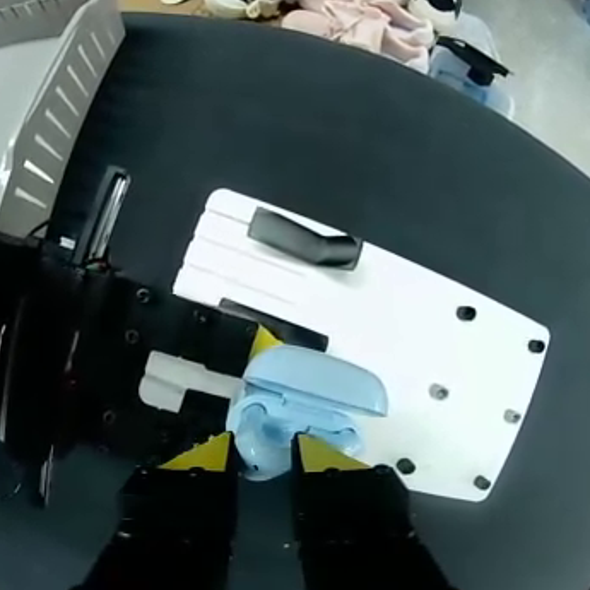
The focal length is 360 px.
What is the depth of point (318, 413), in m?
0.111
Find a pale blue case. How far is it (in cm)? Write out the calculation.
Position in the image: (284, 414)
Endpoints: (225, 425), (378, 381)
Apparent size = sqrt((378 - 225)**2 + (425 - 381)**2) = 159 px
True size ~ 5.0 cm
Distance from the camera = focal length * true size / apparent size = 360 * 5.0 / 159 = 11.3 cm
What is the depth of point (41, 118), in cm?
19.2
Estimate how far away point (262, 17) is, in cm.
50.4
